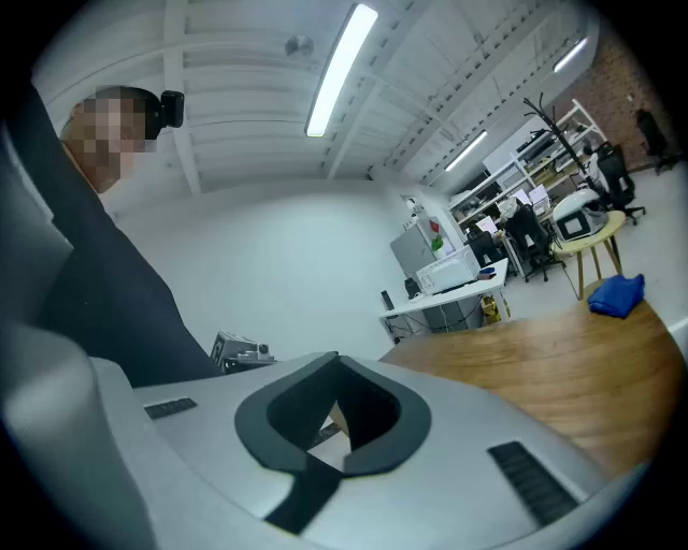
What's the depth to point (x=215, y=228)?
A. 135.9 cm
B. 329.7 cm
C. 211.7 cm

A

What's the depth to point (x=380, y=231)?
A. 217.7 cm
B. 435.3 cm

A

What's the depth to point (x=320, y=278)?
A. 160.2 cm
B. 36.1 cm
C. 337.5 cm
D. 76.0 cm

A

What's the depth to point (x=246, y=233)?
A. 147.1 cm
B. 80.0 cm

A

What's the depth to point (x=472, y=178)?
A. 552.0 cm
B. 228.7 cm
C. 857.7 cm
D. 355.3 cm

D

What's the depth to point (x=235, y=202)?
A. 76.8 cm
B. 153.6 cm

B

